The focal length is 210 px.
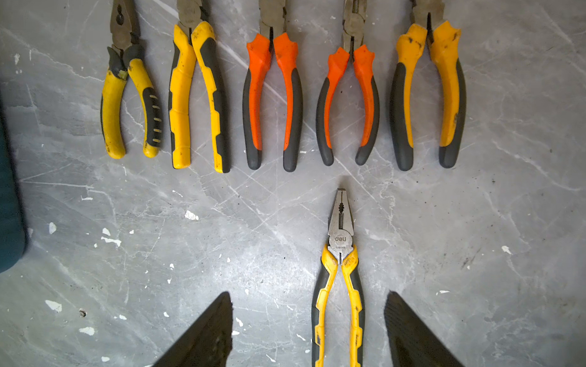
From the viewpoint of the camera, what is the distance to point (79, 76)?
0.758 ft

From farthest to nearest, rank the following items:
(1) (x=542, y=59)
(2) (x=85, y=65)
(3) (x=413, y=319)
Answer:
1. (2) (x=85, y=65)
2. (1) (x=542, y=59)
3. (3) (x=413, y=319)

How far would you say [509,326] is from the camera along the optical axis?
19.8 centimetres

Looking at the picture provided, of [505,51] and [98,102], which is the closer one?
[505,51]

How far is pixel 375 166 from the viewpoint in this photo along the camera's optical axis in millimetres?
199

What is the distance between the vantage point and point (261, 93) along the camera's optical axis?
0.21 metres

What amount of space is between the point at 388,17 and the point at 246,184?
191mm

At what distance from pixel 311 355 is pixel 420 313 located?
121 millimetres

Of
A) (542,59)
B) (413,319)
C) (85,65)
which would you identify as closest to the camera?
(413,319)

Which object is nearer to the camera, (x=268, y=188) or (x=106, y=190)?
(x=268, y=188)

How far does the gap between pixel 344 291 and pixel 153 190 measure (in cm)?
22.2

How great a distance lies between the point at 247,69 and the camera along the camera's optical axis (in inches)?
8.09

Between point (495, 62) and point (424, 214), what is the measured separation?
0.14 metres

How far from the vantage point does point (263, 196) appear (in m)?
0.22

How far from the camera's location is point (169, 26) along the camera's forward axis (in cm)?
21.2

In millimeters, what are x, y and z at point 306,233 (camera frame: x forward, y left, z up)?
(216, -15, -47)

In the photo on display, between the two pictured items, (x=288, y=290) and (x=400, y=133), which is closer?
(x=400, y=133)

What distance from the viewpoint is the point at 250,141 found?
0.20 meters

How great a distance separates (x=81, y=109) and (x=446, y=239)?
38.7 cm

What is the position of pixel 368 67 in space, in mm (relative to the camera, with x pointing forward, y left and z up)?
(172, -62, 89)

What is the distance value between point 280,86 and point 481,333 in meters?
0.30

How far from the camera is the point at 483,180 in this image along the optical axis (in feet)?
0.61

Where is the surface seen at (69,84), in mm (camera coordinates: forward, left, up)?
(233, 230, 95)
